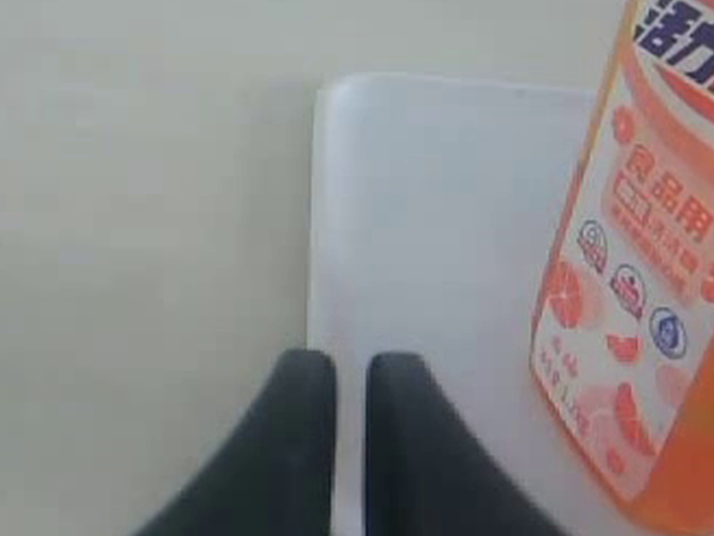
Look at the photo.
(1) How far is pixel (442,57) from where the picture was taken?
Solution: 52.8 centimetres
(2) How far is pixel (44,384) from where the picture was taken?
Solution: 34.2 centimetres
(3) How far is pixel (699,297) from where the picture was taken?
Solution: 27.5 centimetres
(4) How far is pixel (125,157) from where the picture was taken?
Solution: 43.7 centimetres
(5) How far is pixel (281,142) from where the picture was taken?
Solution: 45.7 centimetres
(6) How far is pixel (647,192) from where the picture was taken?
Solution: 28.7 centimetres
